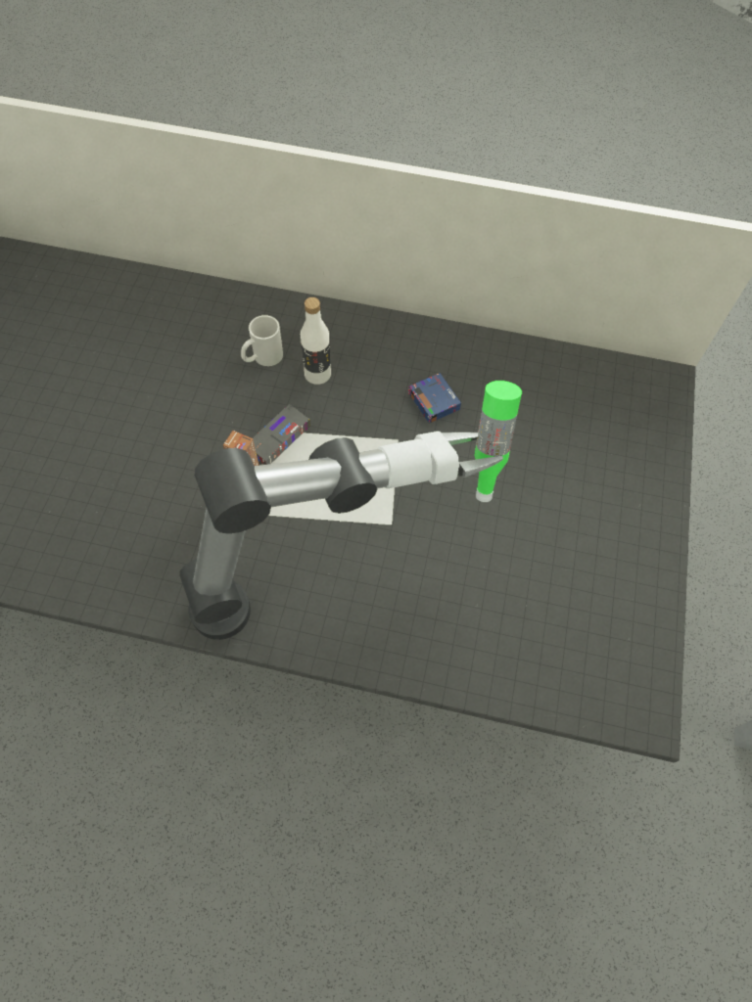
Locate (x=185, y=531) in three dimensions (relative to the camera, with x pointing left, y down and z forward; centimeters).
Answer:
(38.6, 6.2, 157.0)

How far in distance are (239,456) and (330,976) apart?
130.7 cm

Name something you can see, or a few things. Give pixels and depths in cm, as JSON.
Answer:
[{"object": "box", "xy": [279, 434], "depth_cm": 164.7}]

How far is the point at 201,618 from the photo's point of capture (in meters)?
1.360

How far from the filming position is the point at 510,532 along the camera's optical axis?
5.189ft

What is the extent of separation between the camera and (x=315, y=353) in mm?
1651

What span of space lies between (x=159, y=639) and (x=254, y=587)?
201mm

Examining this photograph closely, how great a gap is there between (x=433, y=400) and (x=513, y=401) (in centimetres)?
43.3

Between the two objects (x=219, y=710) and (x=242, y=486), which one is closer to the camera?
(x=242, y=486)

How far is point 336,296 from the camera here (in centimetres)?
189.3

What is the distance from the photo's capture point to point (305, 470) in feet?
3.915

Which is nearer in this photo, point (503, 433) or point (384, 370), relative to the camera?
point (503, 433)

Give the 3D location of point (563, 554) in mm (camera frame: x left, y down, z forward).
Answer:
(-378, 107, 1561)

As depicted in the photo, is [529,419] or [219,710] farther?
[219,710]

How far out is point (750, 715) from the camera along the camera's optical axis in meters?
2.044

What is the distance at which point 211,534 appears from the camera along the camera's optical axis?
1.184 metres

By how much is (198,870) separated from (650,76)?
3.447m

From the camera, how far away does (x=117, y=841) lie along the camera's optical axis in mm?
1876
